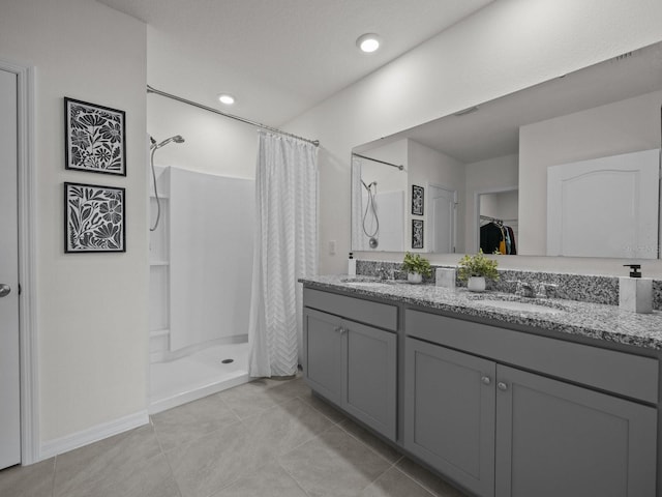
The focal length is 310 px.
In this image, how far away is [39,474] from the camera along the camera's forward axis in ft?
4.91

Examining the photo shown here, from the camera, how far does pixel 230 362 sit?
2.85 meters

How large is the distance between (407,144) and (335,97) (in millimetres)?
985

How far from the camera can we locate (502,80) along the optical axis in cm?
169

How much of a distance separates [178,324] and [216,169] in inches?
64.9

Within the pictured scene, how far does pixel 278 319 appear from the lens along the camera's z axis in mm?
2562

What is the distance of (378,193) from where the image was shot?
2.39 meters

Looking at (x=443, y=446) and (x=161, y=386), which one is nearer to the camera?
(x=443, y=446)

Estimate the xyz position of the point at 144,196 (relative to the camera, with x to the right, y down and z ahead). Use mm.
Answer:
(-1173, -328, 1928)

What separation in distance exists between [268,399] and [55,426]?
1.19 meters

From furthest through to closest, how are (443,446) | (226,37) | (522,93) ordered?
1. (226,37)
2. (522,93)
3. (443,446)

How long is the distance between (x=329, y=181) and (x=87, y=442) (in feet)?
8.02

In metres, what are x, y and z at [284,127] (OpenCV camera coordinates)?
(-0.51, -1.34, 3.40)

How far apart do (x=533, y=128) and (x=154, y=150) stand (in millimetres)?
2939

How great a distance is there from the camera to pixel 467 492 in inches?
51.3

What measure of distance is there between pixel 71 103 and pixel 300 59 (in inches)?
57.3

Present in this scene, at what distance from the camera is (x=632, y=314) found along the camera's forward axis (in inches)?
45.3

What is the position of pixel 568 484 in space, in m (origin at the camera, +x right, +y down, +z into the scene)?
(0.77, 0.76, 1.00)

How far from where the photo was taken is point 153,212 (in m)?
2.94

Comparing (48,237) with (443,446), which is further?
(48,237)

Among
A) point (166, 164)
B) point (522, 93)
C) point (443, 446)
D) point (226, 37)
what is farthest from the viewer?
point (166, 164)

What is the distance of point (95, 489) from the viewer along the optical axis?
140 cm

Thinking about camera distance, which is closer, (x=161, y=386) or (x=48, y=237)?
(x=48, y=237)
